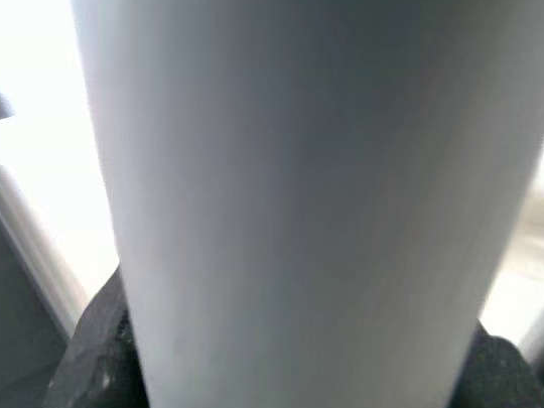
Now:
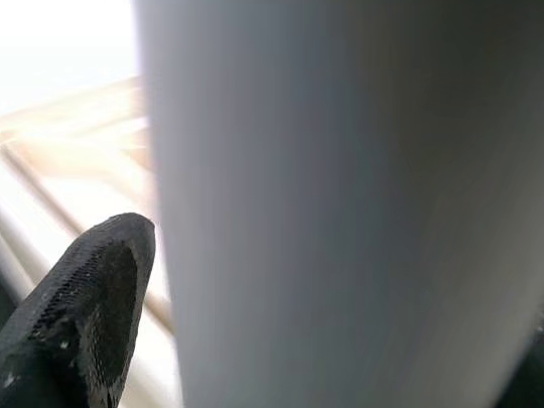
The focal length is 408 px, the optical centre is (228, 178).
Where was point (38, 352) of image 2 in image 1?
on the gripper
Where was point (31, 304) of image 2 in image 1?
on the gripper
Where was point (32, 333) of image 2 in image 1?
on the gripper
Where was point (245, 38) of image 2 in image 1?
out of view
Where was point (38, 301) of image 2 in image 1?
on the gripper
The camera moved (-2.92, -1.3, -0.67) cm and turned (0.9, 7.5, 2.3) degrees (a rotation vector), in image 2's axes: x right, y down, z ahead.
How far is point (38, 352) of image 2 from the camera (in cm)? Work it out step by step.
In image 1: it moves with the camera, so can't triangulate
Depth ≈ 5.7 cm
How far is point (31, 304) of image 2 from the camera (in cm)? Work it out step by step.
In image 1: it moves with the camera, so can't triangulate
Depth ≈ 6.1 cm
